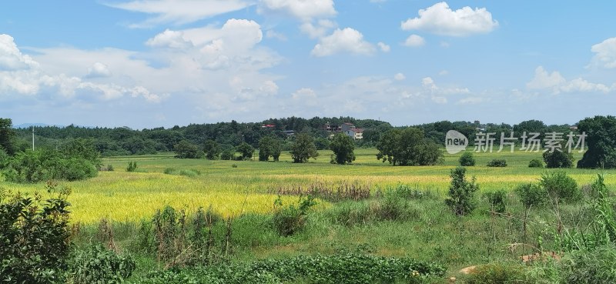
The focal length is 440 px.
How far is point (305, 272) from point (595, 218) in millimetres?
5058

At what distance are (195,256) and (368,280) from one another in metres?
3.87

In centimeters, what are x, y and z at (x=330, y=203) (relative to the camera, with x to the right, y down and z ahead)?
(107, 291, 2098)

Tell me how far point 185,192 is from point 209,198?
479 cm

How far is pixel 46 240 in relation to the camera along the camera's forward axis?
605 cm

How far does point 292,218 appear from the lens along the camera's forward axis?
45.6 feet

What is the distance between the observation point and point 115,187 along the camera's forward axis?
2952cm

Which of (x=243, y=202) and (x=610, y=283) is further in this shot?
(x=243, y=202)

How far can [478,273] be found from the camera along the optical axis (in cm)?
742

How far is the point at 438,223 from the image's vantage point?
50.4ft

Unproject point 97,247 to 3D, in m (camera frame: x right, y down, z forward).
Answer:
(-3.68, 1.85, 7.76)

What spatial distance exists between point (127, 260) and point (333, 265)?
3847 mm

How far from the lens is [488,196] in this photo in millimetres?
19766

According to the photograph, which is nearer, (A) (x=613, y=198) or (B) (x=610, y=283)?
(B) (x=610, y=283)

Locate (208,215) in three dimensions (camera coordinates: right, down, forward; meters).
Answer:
(-3.03, 2.24, 13.47)

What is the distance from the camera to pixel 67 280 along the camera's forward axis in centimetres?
727

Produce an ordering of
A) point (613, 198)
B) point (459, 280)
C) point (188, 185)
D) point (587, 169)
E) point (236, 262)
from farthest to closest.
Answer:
point (587, 169) > point (188, 185) > point (613, 198) > point (236, 262) > point (459, 280)

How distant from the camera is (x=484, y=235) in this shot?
41.3ft

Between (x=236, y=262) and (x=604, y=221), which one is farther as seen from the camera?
(x=236, y=262)

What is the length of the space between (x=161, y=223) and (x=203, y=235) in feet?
3.58

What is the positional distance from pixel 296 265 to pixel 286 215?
4829mm

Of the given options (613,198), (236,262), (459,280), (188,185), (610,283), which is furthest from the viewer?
(188,185)

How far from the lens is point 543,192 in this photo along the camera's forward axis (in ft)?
62.1
